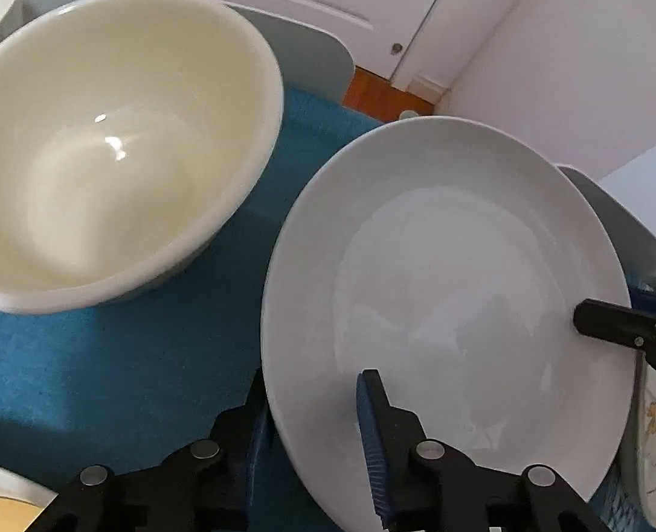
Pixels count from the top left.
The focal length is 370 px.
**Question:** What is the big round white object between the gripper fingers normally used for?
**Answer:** Serving food

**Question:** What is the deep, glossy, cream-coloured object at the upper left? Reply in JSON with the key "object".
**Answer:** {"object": "bowl"}

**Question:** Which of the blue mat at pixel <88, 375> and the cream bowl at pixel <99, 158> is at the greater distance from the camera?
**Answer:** The cream bowl

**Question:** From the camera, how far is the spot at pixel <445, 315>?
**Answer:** ~0.145 m

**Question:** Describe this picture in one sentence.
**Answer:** Black gripper fingers are around a white plate on a blue cloth, with a cream bowl to the left and a white door in the background.

